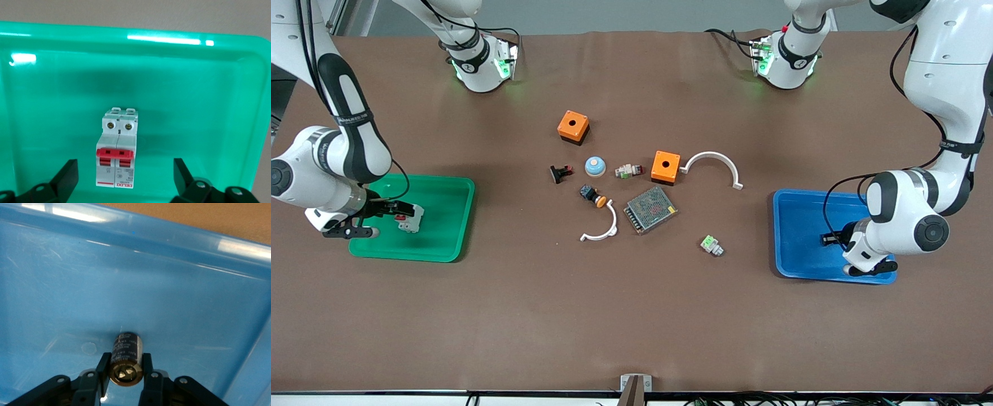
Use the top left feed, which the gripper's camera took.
- the breaker located at x=117, y=148 span: 87mm
- the breaker located at x=117, y=148 measured width: 35mm
- range to the green tray located at x=51, y=84: 197mm
- est. distance the breaker located at x=117, y=148 to the green tray located at x=51, y=84: 118mm
